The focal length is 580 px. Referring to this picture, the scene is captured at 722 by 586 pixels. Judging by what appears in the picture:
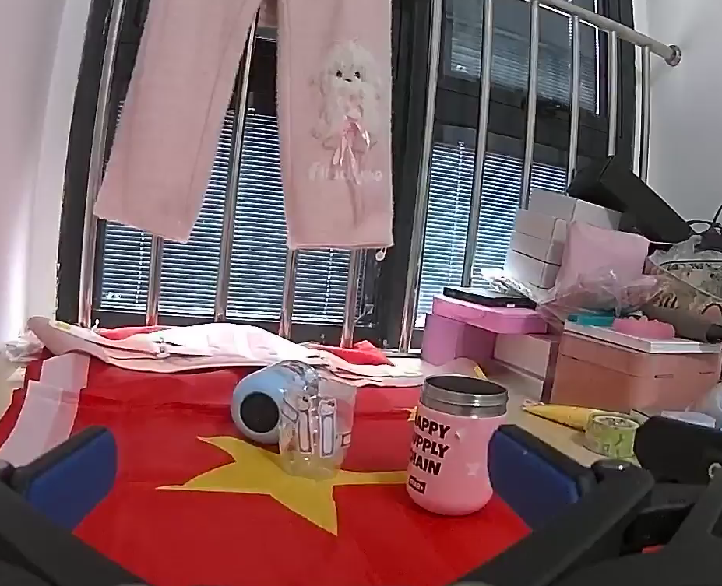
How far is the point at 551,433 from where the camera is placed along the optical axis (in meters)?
0.775

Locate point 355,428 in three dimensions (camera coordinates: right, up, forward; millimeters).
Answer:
(-6, -171, 721)

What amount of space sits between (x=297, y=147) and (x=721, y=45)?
3.948ft

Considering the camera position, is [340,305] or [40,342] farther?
[340,305]

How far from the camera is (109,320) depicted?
3.645 ft

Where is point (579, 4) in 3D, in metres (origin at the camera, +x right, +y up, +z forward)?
(0.665, 0.845, 1.481)

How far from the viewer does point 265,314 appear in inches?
48.42

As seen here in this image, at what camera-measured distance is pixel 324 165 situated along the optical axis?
3.419 feet

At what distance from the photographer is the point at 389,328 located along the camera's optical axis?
1292mm

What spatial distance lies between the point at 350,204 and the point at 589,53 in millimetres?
900

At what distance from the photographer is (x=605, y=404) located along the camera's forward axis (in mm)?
800

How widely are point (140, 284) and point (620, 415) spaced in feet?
3.077

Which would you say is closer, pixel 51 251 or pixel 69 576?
pixel 69 576

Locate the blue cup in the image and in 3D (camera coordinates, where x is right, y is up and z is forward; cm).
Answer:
[269, 405], at (-9.7, -12.1, 61.5)

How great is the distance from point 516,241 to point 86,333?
895 mm

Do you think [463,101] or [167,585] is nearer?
[167,585]

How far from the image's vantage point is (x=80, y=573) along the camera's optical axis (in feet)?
0.201

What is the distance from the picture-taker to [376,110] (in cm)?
106.8
